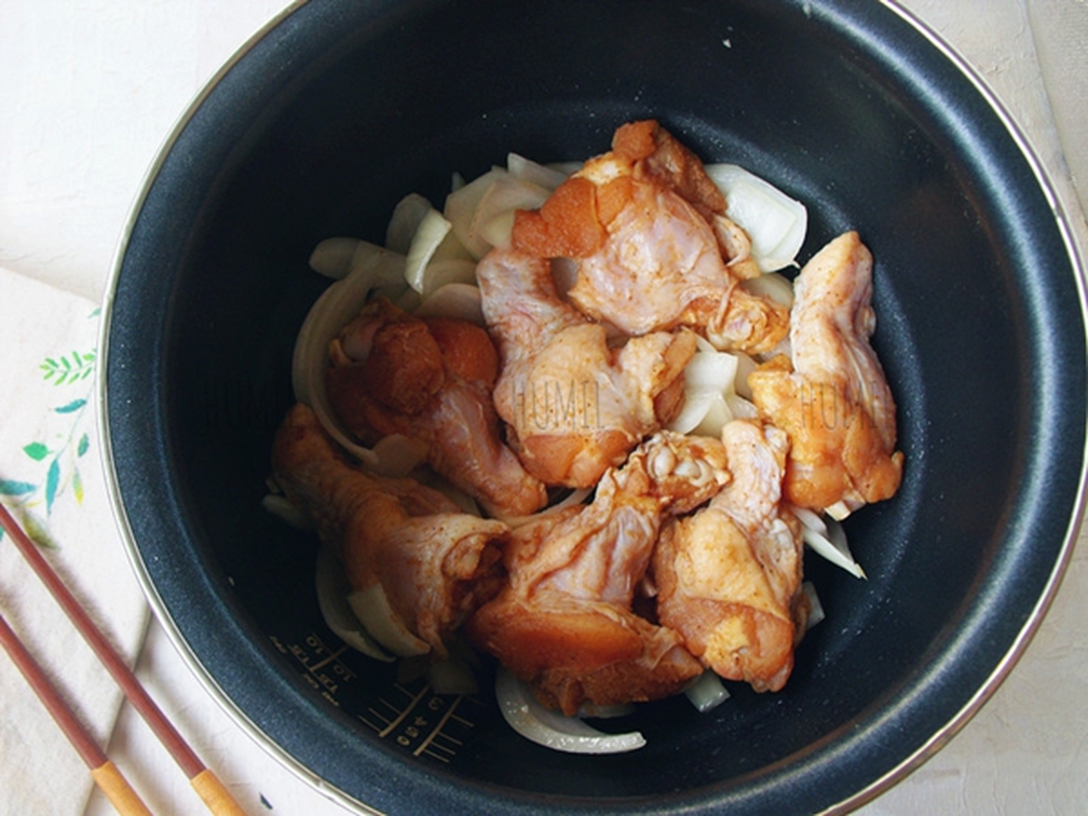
Prompt: How wide is the raw chicken drumstick located at [651, 245], so I know how far to open the claw? (Unit: centimeters) Digits only.
Response: 5.8

Prompt: How long is the marinated chicken piece located at [833, 388] please? (Unit: centimeters) Digits only.
Response: 8.5

Prompt: Find the true width of the marinated chicken piece located at [833, 388]. (Unit: centimeters) Digits only.
Response: 4.2

